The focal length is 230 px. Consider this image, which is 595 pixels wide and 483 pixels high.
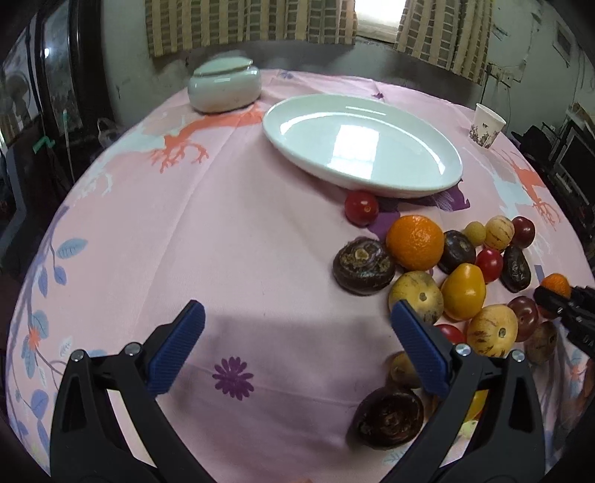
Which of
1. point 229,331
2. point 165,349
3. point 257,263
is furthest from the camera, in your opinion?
point 257,263

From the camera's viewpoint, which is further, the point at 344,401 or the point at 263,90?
the point at 263,90

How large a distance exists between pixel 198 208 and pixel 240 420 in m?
0.17

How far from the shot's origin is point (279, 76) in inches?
17.73

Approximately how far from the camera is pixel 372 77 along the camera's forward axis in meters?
0.81

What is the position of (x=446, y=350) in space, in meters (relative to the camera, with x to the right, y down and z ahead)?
(0.055, 0.042, 0.063)

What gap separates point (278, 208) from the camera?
19.9 cm

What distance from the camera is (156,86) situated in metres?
0.82

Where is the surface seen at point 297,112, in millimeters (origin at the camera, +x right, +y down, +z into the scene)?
(1, -176, 294)

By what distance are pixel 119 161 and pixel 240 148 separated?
0.604 ft

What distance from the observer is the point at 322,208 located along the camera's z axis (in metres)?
0.20

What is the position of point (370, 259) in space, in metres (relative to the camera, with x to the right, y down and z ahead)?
(0.049, 0.016, 0.147)

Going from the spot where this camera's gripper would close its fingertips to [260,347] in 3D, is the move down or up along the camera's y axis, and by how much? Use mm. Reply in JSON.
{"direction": "down", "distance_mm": 35}

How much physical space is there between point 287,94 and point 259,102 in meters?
0.06

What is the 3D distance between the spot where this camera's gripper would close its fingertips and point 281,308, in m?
0.02

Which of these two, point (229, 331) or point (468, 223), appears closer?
point (229, 331)

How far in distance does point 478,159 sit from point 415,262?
32.3cm

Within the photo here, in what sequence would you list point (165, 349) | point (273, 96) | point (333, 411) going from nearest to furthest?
point (165, 349), point (333, 411), point (273, 96)

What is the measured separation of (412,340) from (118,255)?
0.22m

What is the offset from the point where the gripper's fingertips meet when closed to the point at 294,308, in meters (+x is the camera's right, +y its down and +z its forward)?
(-0.002, 0.014, 0.016)

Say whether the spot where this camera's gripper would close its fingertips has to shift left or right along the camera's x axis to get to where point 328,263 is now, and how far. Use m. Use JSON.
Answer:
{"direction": "right", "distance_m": 0.023}

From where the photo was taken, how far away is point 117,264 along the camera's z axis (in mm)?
151

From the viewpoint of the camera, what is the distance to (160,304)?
139 millimetres

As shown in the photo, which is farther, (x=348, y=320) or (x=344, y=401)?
(x=348, y=320)

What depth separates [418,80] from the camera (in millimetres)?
775

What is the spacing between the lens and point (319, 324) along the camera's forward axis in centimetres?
14.0

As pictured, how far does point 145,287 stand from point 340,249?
15.2 cm
